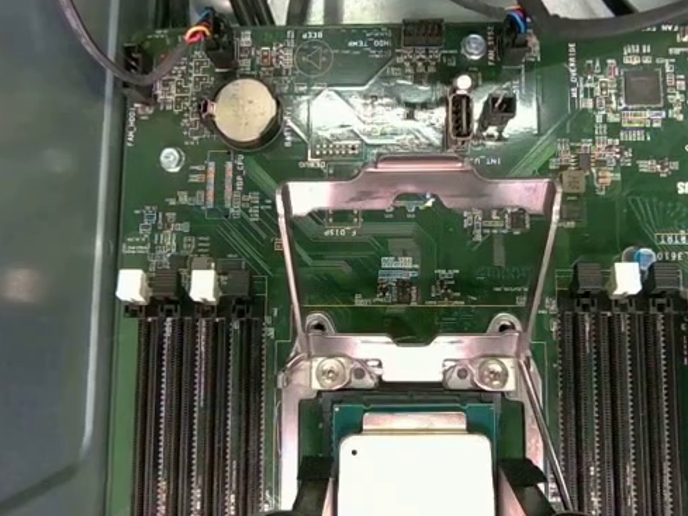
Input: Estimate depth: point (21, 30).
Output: About 13.3 cm.
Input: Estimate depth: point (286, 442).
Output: About 16.4 cm.
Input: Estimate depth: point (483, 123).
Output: About 16.7 cm.
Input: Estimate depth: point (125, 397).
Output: About 16.9 cm.
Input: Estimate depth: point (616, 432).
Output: About 15.5 cm.
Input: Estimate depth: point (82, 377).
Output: About 16.2 cm.
